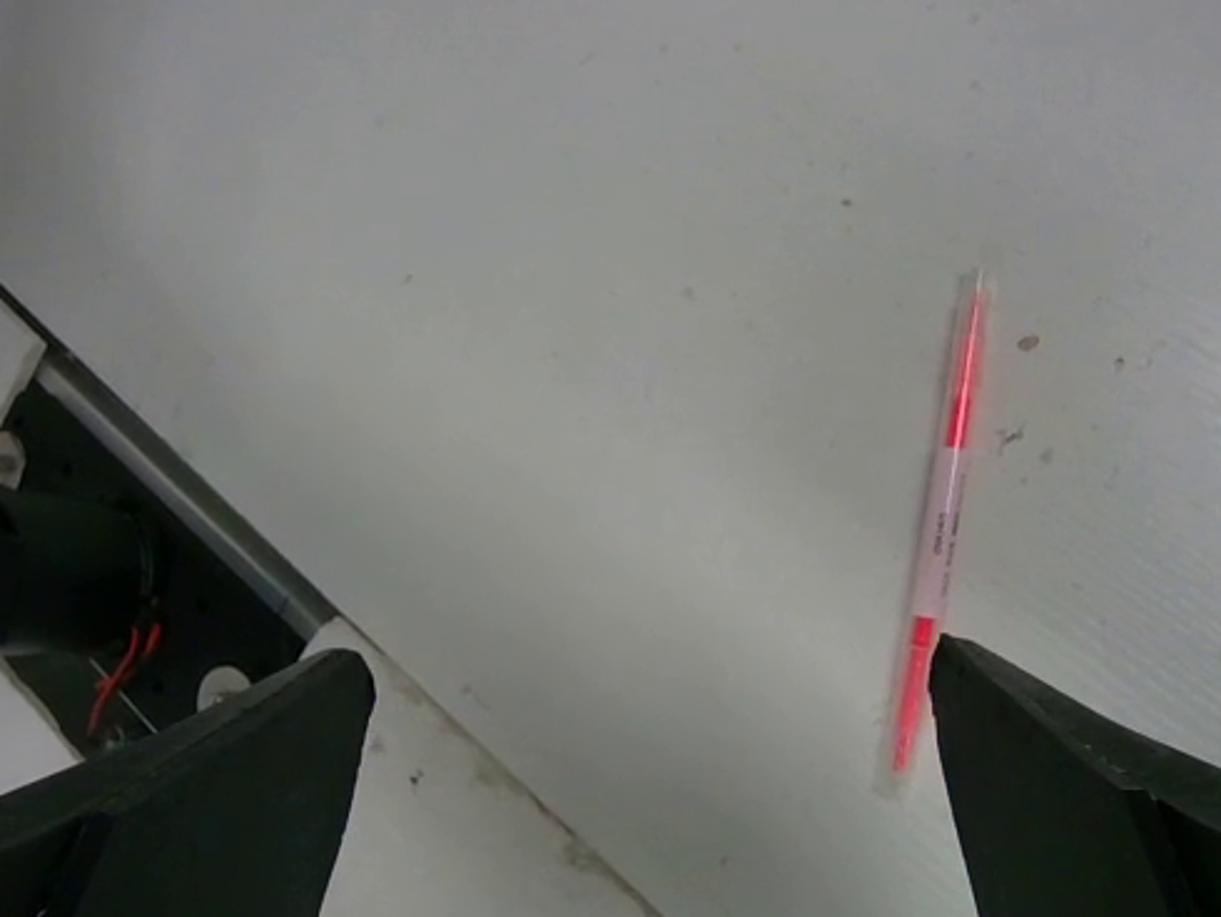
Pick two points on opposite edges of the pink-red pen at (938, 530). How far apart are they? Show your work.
Physical size ≈ 14.4 cm
Opposite edges: (898, 774), (981, 277)
Size in pixels = √((981 - 898)² + (774 - 277)²) = 504 px
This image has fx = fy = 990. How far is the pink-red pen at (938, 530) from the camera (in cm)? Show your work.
Distance = focal length × physical size / size in pixels = 990 × 14.4 / 504 = 28.3 cm
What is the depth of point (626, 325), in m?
0.325
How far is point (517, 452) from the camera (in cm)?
33.8
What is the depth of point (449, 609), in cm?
34.6
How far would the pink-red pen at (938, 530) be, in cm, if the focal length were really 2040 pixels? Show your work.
Distance = focal length × physical size / size in pixels = 2040 × 14.4 / 504 = 58.3 cm
